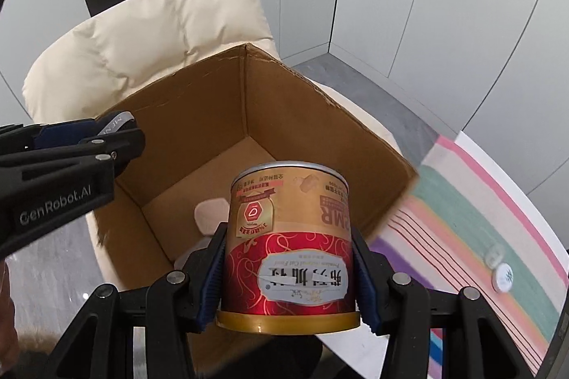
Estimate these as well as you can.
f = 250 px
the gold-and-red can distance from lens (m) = 0.08
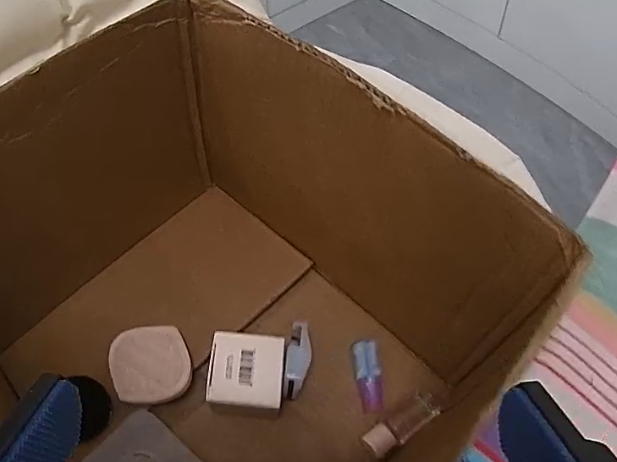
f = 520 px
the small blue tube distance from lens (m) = 0.39
